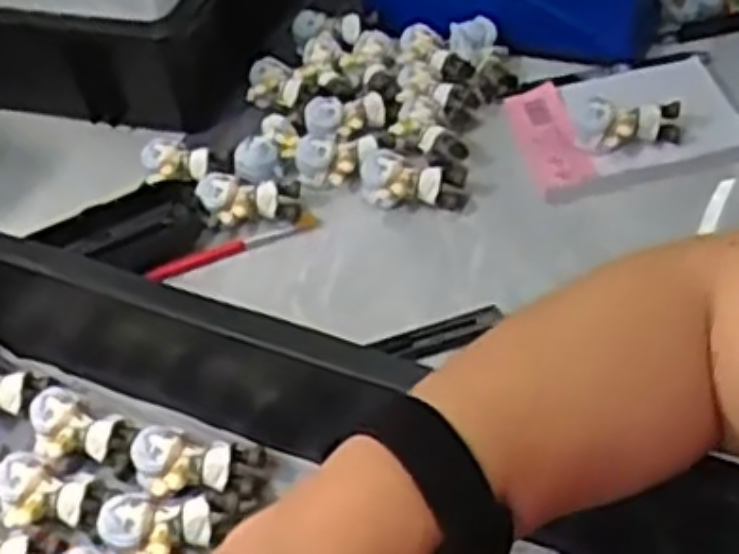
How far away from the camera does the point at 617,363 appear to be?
33.2 cm

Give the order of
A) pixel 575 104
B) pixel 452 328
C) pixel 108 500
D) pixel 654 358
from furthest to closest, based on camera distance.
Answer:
pixel 575 104
pixel 452 328
pixel 108 500
pixel 654 358

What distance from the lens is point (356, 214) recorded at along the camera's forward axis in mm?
615

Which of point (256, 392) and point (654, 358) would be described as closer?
point (654, 358)

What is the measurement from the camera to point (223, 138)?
0.668m

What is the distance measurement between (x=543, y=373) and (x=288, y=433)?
20.4 centimetres

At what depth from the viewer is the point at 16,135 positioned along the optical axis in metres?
0.724

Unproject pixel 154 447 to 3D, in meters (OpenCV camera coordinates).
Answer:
(-0.100, 0.079, 0.503)

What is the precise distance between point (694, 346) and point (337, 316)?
11.09 inches

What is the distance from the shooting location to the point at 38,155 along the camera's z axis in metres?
0.706

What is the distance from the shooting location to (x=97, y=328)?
54.9 cm

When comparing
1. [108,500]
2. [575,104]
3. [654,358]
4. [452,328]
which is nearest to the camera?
[654,358]

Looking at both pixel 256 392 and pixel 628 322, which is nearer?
pixel 628 322

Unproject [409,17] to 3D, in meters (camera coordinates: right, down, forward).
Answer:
(0.026, -0.168, 0.705)

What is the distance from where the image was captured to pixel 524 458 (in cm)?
33.7

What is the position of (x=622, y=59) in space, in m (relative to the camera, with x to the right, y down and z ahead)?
(0.152, -0.130, 0.644)

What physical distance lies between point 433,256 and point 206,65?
19.9 centimetres

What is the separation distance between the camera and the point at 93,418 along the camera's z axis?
52.7 cm

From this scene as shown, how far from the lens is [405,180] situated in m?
0.607

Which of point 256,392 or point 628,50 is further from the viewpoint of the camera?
point 628,50

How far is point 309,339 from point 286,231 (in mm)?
173

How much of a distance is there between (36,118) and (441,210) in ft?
0.961

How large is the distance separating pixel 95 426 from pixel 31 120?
0.283m
